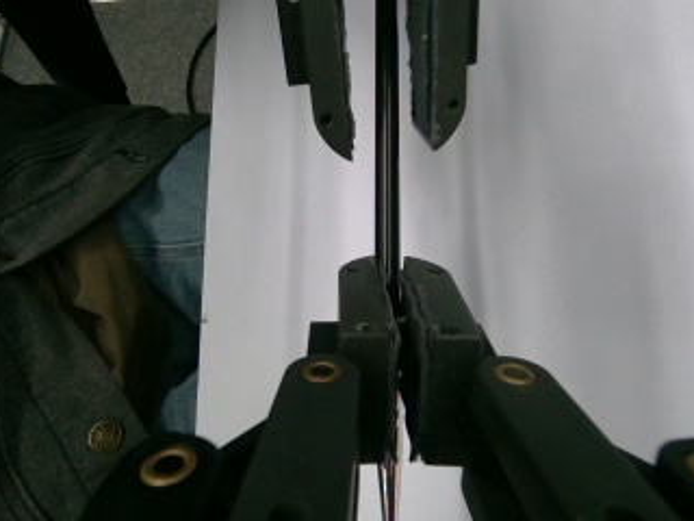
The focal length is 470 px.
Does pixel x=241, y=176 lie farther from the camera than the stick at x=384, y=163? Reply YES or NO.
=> YES.
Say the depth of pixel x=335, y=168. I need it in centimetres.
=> 22.0 cm.
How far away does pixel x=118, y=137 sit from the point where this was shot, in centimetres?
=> 34.1 cm.
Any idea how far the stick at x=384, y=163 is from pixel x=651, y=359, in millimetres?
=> 149 mm.
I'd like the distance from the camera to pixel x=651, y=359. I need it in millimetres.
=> 183 mm.
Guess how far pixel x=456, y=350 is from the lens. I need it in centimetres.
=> 7.0 cm.
